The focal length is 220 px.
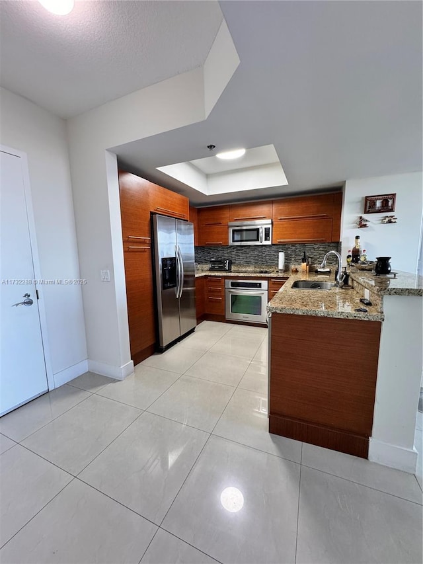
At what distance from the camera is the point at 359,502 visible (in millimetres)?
1128

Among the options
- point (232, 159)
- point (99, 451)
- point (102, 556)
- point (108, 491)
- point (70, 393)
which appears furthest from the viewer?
point (232, 159)

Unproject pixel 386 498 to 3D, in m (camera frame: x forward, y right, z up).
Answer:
(1.14, 0.91, -1.12)

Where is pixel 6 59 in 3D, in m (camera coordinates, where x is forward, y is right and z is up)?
(1.47, -1.37, 1.48)

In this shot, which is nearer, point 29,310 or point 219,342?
point 29,310

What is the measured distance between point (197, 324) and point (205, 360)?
1359mm

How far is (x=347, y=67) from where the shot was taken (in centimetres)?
116

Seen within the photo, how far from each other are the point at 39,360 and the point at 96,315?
23.7 inches

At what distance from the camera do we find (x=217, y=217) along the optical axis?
4172mm

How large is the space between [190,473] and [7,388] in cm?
168

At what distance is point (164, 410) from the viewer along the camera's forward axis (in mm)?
1818

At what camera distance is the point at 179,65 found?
1.54 meters

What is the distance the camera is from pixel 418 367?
124 centimetres

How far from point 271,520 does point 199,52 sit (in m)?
2.67

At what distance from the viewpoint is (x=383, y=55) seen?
3.55 ft

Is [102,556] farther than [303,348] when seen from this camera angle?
No

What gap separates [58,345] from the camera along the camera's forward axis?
2.19 meters

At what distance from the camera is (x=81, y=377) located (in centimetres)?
236

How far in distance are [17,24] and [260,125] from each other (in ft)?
5.16

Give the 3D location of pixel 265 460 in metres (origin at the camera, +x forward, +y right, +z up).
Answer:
(1.37, 0.33, -1.11)

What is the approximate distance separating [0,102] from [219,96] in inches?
68.3

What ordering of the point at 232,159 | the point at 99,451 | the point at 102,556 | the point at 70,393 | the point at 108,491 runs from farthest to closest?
the point at 232,159 → the point at 70,393 → the point at 99,451 → the point at 108,491 → the point at 102,556

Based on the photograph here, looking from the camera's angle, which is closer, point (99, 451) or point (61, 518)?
point (61, 518)
